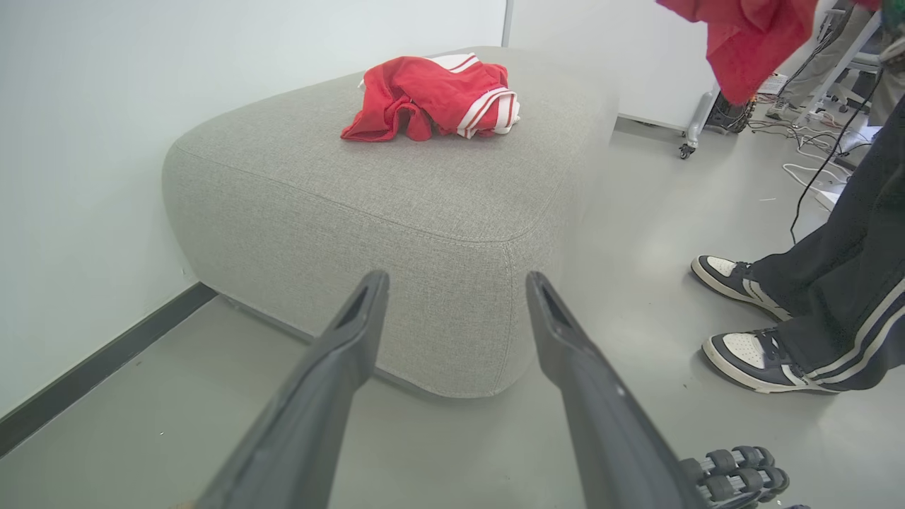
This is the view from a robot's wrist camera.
The straight-line distance between the grey seat near (x=396, y=190) and the red garment near (x=431, y=96) is 12.2 cm.
Measured along its longest side, the red garment near (x=431, y=96) is about 18.2 cm.
The red garment near (x=431, y=96) is at a depth of 38.8 cm.
The depth of the grey seat near (x=396, y=190) is 36.3 cm.
